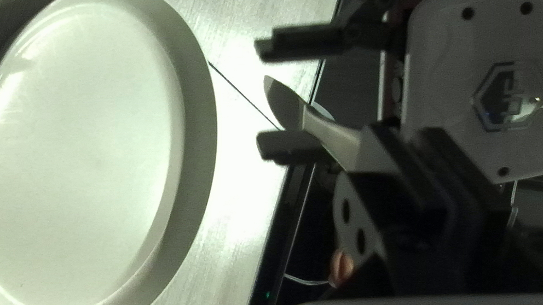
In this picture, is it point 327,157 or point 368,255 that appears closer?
point 368,255

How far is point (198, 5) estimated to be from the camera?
516 mm

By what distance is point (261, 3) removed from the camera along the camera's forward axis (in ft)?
2.02

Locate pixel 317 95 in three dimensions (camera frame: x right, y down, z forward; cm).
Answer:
(5.5, -7.1, 77.0)

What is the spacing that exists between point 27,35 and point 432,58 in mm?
226

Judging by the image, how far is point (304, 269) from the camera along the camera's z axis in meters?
0.75

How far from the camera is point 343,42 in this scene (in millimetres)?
316

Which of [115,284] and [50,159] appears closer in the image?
[50,159]

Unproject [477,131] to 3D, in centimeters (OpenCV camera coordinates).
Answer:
(9.3, -0.9, 29.3)

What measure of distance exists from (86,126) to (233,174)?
226 millimetres

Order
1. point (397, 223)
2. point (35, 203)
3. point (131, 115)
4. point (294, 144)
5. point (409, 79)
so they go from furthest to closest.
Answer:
point (131, 115) > point (35, 203) > point (294, 144) > point (409, 79) > point (397, 223)

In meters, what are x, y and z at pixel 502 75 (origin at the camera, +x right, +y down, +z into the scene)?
(0.101, -0.034, 0.287)

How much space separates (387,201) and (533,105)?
176 millimetres

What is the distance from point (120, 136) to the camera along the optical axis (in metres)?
0.44

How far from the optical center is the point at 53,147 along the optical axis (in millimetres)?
383

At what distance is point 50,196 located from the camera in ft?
1.26

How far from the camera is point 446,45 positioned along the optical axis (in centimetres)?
28.4

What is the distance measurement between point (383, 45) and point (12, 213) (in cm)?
24.4

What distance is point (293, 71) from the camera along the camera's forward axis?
0.70 m

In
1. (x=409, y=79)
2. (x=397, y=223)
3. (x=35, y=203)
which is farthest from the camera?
(x=35, y=203)

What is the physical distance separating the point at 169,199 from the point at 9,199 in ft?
0.56

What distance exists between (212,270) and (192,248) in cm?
5.0

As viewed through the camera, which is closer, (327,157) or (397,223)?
(397,223)
